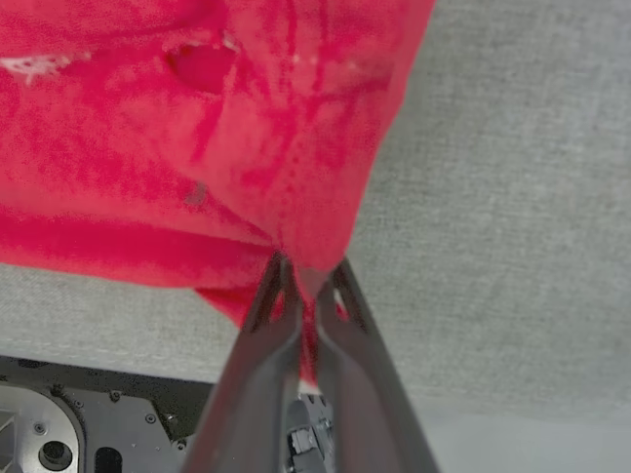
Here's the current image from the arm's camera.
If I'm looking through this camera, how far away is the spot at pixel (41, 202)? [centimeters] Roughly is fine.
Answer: It's roughly 12 centimeters from the lens.
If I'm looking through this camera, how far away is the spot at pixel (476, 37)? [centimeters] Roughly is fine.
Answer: It's roughly 11 centimeters from the lens.
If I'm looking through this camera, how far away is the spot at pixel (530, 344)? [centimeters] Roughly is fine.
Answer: It's roughly 14 centimeters from the lens.
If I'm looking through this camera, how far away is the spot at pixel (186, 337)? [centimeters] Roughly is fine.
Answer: It's roughly 14 centimeters from the lens.
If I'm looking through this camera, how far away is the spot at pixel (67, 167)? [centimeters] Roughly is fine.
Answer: It's roughly 12 centimeters from the lens.
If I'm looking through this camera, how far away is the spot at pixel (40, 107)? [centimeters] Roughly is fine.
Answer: It's roughly 11 centimeters from the lens.
